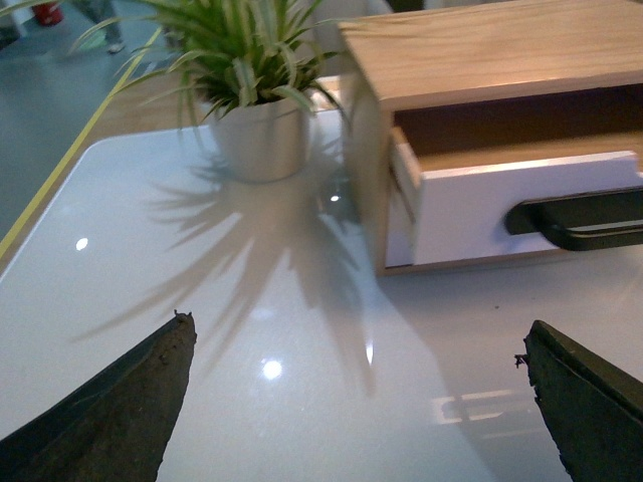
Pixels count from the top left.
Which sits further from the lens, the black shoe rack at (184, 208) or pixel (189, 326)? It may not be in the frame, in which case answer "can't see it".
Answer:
can't see it
the drawer at (473, 207) further than 40cm from cam
Write 1 for yes and 0 for no. It may not be in the frame, in which case answer "can't see it".
Answer:
0.
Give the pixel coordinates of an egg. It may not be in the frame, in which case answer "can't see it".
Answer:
can't see it
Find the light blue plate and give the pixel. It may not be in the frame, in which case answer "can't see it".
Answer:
can't see it
Distance from pixel (459, 241) to pixel (432, 257)?
Answer:
2cm.
